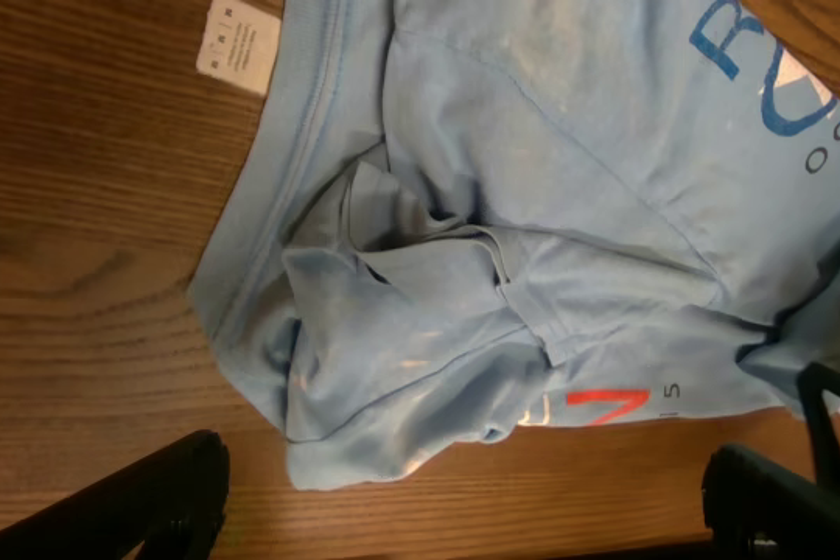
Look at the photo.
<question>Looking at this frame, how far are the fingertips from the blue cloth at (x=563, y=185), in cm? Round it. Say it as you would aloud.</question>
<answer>seventeen centimetres</answer>
